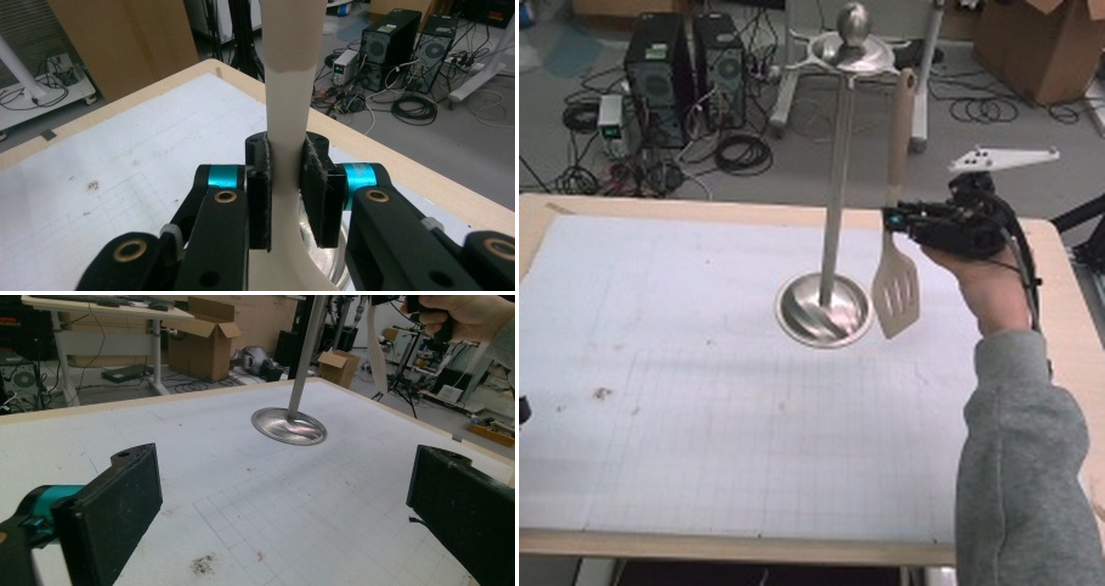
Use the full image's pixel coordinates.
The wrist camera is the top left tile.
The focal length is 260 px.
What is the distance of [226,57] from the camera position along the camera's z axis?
1989 mm

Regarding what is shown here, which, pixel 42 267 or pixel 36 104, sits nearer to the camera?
pixel 42 267

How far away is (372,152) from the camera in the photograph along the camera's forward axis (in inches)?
16.48

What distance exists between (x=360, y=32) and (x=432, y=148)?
1.393m

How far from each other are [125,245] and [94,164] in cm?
49.1

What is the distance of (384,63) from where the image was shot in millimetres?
1469

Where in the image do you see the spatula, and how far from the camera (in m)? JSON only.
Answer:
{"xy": [285, 114], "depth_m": 0.089}

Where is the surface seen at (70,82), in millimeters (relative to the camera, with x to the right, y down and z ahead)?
(-1375, -468, 1933)

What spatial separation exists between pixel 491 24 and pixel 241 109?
252.4cm

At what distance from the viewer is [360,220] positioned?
0.214 feet

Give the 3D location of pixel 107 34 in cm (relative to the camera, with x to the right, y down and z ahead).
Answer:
(-92.8, -68.6, 162.2)

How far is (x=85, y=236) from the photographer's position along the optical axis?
0.362 m

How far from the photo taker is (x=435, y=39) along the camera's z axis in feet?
4.389

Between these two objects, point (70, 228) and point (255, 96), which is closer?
point (70, 228)

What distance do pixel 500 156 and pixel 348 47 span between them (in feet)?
4.115

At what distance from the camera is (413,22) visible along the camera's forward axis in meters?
1.475

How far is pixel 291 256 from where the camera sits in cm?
10.4
